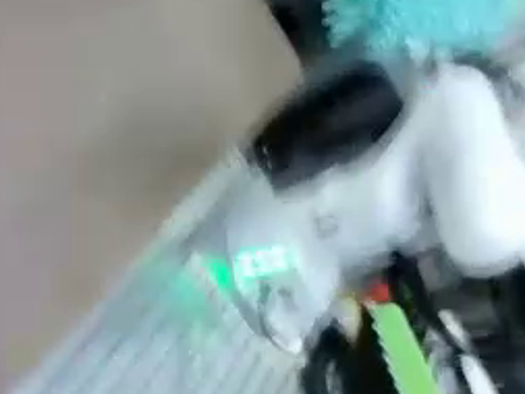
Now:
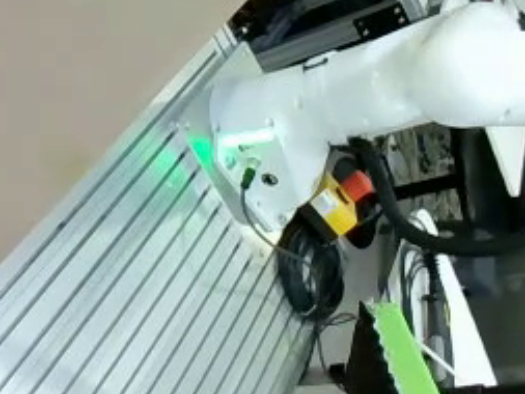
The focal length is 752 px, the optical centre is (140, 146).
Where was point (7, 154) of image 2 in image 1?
[21, 282]
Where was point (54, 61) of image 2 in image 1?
[63, 195]
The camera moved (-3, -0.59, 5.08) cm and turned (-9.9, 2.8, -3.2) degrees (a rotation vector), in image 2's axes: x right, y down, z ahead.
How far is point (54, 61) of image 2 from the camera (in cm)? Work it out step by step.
In image 1: (63, 195)
Lens distortion: small
Corrected for the turn = (63, 195) rotated by (9.9, -2.8, 3.2) degrees = (26, 59)
Parallax in x = 26 - 54 = -28 px
Pixels from centre = 26 - 140 = -114 px
Depth = (focal length * move right - pixels from centre * move ahead) / parallax = (752 * (-3) - (-114) * 5.08) / (-28) = (-2256 - (-579.12)) / (-28) = -1676.88 / (-28) = 59.9 cm
